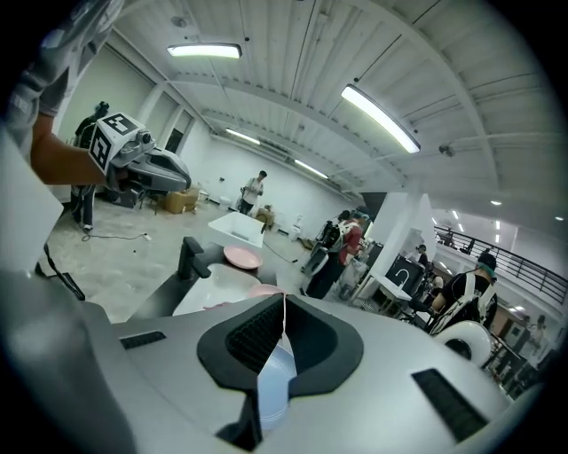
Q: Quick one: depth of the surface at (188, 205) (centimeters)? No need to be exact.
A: 278
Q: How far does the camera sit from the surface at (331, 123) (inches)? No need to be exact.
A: 74
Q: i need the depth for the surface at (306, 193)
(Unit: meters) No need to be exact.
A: 5.05
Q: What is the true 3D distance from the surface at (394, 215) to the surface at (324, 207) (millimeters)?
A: 2925
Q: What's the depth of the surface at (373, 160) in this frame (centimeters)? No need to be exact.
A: 207
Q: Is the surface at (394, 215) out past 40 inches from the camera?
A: Yes
